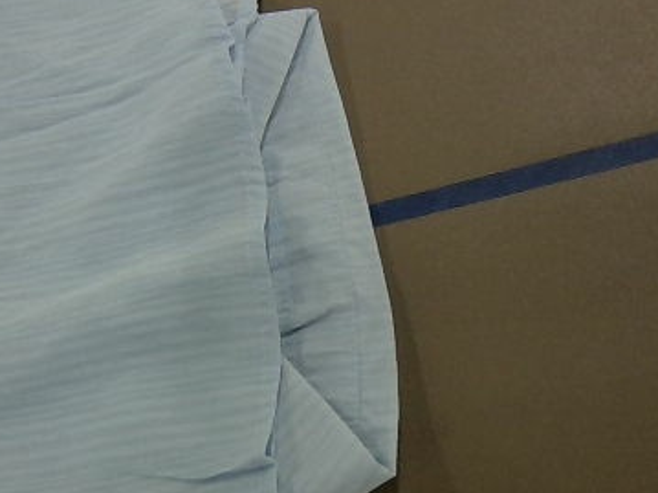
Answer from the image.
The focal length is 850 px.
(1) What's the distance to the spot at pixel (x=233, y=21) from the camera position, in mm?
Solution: Around 381 millimetres.
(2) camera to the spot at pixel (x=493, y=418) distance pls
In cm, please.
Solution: Around 27.8 centimetres.
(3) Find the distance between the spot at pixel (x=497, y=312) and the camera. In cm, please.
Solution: Around 29.2 centimetres.
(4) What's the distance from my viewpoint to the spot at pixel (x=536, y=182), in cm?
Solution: Around 30.8 centimetres.
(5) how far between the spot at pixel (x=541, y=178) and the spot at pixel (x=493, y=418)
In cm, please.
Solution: Around 8.9 centimetres.
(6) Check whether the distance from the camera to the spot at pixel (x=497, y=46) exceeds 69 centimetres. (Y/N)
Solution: N.
